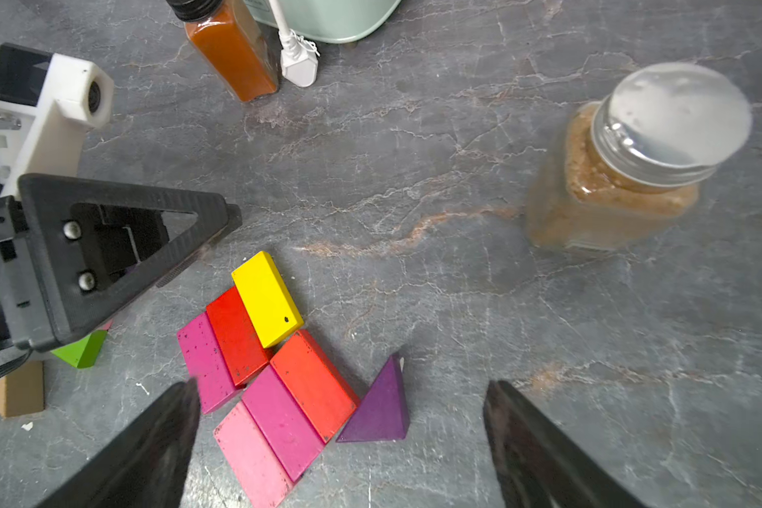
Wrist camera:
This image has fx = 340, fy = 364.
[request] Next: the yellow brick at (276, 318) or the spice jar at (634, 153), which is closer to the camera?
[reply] The spice jar sits closer.
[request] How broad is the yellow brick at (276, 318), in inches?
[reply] Around 1.3 inches across.
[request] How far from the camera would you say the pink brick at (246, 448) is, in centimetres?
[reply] About 22.3 centimetres from the camera.
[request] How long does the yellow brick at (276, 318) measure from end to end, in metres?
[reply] Best guess, 0.062 metres.
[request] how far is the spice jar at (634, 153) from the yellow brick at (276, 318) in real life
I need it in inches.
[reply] Estimated: 8.6 inches.
